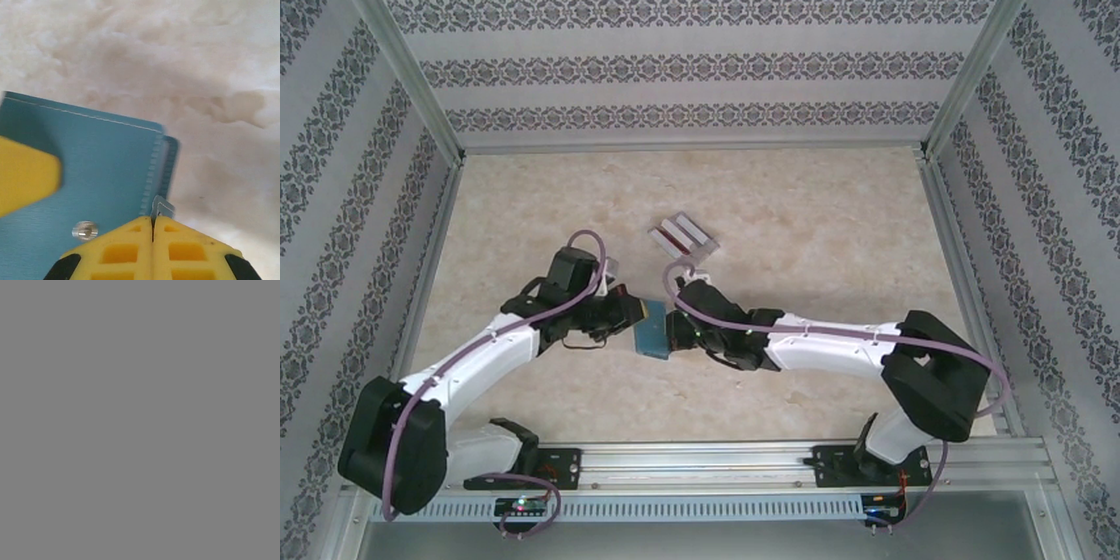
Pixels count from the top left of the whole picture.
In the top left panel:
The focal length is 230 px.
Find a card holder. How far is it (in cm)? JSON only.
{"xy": [94, 163], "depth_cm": 10.0}
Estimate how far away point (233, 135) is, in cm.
17.0
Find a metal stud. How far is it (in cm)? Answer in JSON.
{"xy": [84, 231], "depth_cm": 9.8}
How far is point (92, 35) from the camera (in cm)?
26.2
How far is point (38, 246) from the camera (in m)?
0.10
